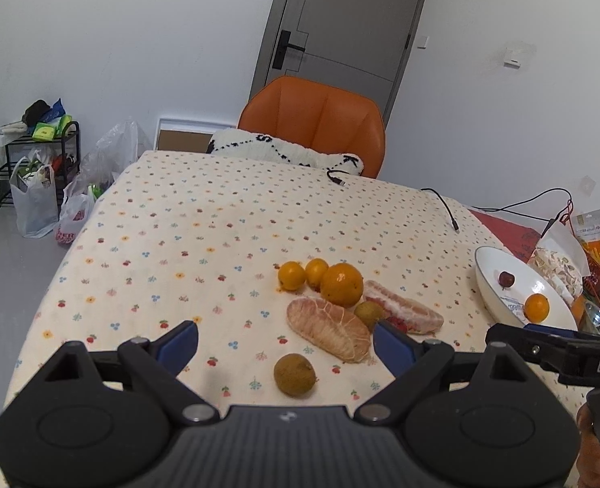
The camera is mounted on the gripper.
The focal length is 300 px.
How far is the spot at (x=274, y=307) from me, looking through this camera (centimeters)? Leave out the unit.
24.8
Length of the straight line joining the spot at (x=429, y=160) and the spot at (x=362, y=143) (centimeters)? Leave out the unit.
72.4
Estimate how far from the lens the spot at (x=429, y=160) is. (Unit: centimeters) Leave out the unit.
144.6
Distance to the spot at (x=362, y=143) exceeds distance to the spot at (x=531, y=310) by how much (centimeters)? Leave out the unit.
60.4
